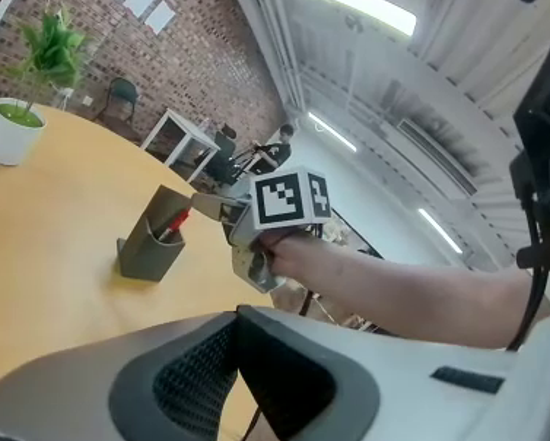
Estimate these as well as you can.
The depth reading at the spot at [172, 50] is 1.801 m.
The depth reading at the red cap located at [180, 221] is 0.385 m.
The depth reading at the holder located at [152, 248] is 0.327 m.
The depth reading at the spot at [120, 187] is 0.483 m.
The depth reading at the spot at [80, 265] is 0.256 m.
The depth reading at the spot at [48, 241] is 0.226 m.
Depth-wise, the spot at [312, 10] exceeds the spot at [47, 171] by 1.534 m.
